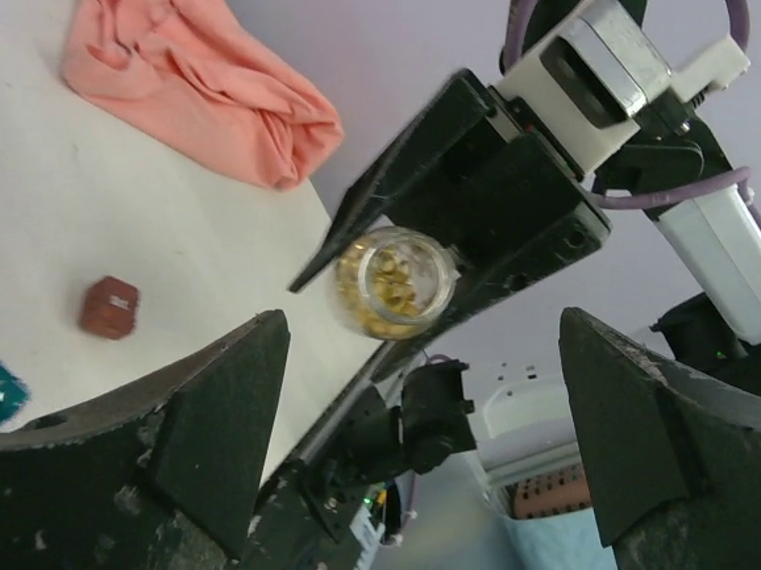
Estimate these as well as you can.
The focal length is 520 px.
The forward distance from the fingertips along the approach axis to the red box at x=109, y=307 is 0.11 m.
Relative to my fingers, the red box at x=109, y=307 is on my left.
